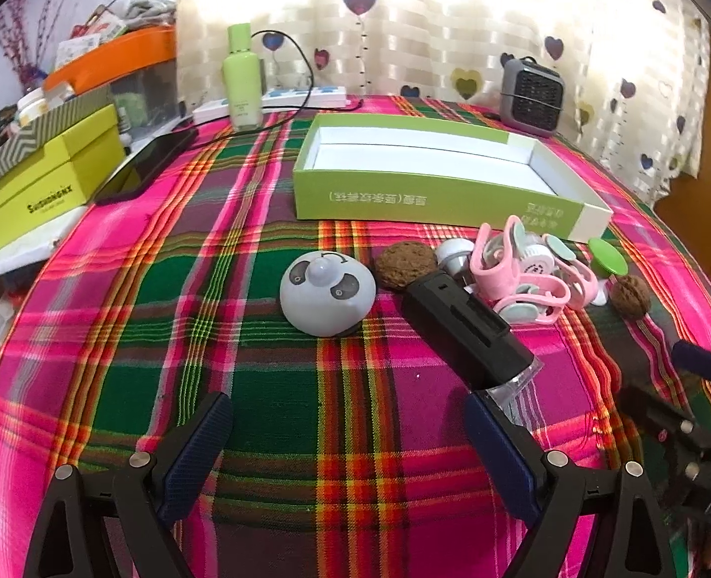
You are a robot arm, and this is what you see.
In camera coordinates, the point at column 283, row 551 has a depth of 3in.
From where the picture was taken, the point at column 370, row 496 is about 3in away.
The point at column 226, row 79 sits 12in from the camera.
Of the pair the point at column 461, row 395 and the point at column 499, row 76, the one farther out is the point at column 499, row 76.
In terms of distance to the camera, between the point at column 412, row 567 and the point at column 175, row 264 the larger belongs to the point at column 175, row 264.
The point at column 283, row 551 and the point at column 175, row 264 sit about 7in from each other.
